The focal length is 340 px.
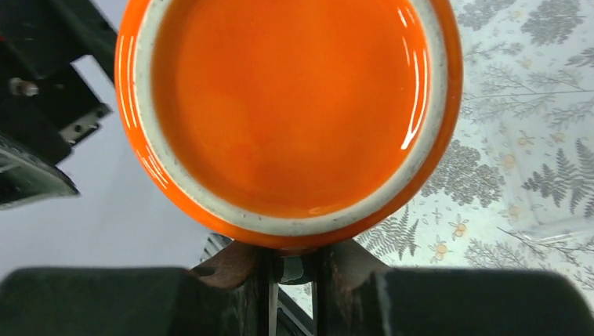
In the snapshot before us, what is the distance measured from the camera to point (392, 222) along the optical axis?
19.12 inches

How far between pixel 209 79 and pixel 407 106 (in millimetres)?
48

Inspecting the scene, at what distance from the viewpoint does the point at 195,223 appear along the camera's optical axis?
0.89m

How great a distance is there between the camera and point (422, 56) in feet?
0.26

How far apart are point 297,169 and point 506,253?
377 mm

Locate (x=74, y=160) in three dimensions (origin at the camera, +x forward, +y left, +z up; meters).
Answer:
(0.711, 0.470, 0.015)

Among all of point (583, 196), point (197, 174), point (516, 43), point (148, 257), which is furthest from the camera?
point (148, 257)

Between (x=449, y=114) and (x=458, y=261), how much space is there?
381 millimetres

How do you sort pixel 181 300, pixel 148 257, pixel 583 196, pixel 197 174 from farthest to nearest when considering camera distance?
1. pixel 148 257
2. pixel 583 196
3. pixel 197 174
4. pixel 181 300

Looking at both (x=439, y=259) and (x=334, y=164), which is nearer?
(x=334, y=164)

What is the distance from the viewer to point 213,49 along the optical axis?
0.266ft

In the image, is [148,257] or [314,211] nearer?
[314,211]

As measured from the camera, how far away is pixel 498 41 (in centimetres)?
43.0

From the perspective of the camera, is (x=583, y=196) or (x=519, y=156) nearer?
(x=583, y=196)

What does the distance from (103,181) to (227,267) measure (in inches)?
31.10

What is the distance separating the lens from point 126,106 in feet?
0.25

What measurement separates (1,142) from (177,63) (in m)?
0.16

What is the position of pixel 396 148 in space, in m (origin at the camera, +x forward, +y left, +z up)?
(0.083, -0.024, 0.005)

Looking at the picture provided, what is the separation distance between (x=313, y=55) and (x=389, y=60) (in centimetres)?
1.8

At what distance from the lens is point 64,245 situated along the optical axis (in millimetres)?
738

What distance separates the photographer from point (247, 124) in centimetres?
8.2

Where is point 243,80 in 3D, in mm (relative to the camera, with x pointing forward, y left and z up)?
(82, 13, 21)

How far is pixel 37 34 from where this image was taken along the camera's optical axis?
225 millimetres
